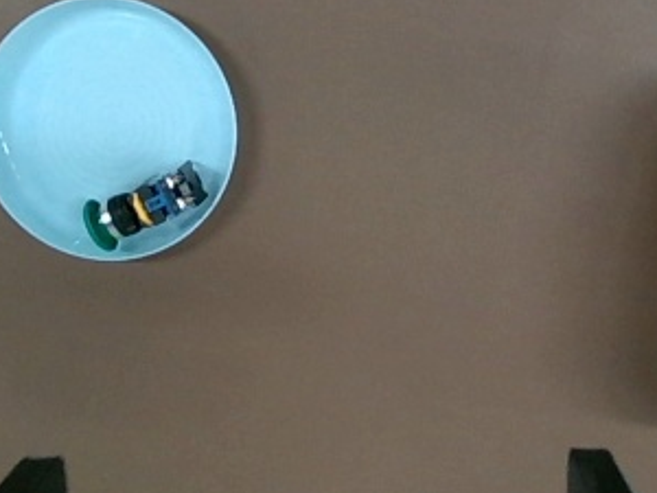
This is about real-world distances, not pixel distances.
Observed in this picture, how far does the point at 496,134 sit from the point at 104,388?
34.4cm

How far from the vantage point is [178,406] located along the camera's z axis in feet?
2.144

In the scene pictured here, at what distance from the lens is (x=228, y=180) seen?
0.588 metres

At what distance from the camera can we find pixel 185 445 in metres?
0.660

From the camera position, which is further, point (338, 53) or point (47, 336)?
point (47, 336)

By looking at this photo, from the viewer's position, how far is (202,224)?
617 mm

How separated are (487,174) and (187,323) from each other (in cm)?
24.3

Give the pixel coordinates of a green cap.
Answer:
(147, 207)

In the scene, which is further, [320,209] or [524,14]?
[320,209]

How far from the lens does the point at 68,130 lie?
610mm

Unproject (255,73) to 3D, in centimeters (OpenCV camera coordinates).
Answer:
(-5.1, -12.1, 58.8)

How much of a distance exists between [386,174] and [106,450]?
298 millimetres

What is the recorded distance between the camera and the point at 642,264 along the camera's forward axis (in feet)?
1.944

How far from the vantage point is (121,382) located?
653 millimetres

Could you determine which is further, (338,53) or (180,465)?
(180,465)

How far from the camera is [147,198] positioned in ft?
1.902

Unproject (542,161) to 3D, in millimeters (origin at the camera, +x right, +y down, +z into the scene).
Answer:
(149, -60, 583)

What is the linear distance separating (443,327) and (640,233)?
15.5cm

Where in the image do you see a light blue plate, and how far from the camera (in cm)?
(88,108), 60.4 cm
